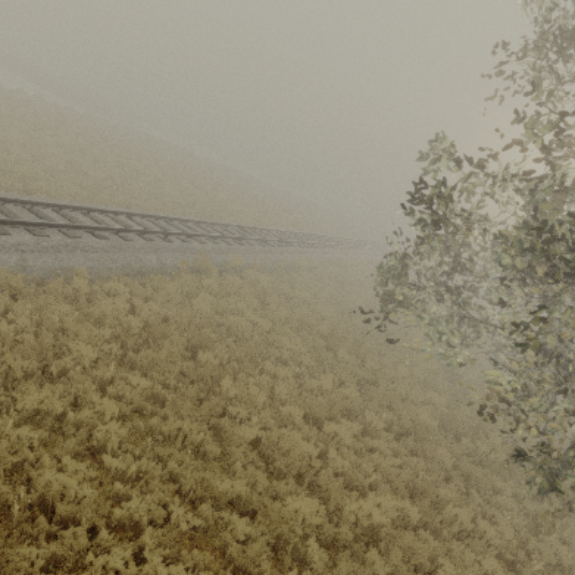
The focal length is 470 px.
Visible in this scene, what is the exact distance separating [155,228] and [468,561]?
1492cm

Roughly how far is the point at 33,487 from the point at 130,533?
1.39 m

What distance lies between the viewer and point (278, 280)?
69.8 feet

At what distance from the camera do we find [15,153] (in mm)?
20700

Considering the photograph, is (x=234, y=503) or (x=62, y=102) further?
(x=62, y=102)

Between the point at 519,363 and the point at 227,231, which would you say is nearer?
the point at 519,363

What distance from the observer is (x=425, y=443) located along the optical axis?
11.2 meters

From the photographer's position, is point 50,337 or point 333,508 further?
point 50,337

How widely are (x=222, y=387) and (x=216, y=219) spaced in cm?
1920

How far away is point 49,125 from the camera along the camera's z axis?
30.7 metres

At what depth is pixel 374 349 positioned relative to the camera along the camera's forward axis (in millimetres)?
17726

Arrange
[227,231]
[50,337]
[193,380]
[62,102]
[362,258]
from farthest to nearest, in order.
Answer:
[62,102], [362,258], [227,231], [193,380], [50,337]

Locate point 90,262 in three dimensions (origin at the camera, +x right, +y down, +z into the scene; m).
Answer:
(-5.34, -0.60, 12.78)

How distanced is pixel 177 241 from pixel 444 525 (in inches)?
517

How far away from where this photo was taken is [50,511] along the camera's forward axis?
5.70 m

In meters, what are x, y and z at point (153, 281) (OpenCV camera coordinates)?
(-3.86, -0.09, 13.59)

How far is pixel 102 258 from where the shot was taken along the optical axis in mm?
13414

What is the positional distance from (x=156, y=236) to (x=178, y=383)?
8.99 metres

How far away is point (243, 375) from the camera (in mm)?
10994

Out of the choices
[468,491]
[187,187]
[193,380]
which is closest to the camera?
[193,380]

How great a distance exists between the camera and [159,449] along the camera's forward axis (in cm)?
741

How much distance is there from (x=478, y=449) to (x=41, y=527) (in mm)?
11250
